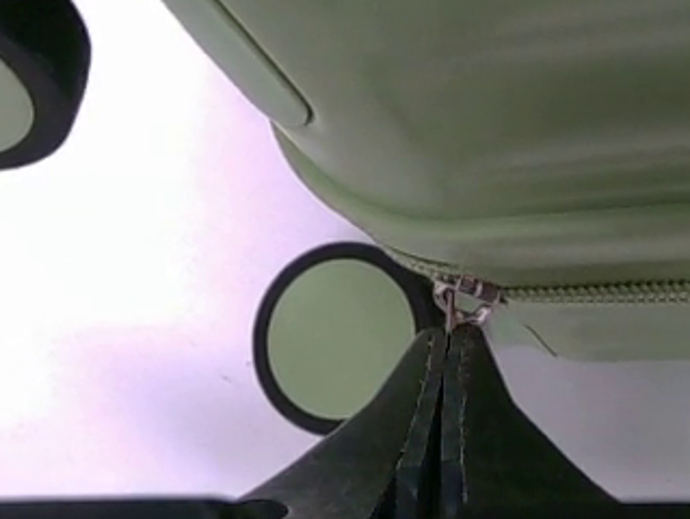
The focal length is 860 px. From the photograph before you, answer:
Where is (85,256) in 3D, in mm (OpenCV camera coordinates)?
(-98, -2, 347)

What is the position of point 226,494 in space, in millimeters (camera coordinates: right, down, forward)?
(-37, 76, 290)

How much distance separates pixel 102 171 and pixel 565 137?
0.265m

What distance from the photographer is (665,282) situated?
16.7 cm

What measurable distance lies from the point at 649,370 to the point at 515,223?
0.118 m

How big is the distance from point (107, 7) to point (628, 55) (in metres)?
0.326

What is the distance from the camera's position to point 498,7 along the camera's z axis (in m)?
0.102

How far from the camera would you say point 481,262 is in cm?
16.2

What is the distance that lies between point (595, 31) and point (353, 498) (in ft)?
0.211

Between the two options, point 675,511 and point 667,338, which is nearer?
point 675,511

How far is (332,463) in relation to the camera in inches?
3.54

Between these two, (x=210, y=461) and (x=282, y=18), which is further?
(x=210, y=461)

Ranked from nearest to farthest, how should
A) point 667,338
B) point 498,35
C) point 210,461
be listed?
point 498,35
point 667,338
point 210,461

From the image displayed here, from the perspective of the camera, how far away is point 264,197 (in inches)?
12.71

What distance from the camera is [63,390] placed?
0.331 m

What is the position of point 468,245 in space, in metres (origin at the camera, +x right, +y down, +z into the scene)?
(0.023, -0.003, 0.156)

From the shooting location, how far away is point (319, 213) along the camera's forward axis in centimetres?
31.1

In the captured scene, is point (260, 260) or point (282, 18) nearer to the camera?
point (282, 18)

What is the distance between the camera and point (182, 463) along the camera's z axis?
300 millimetres

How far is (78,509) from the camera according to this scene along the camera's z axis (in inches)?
1.44

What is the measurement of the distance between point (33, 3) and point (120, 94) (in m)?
0.256

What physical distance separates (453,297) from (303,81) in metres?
0.063

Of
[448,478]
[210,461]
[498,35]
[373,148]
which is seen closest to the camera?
[448,478]
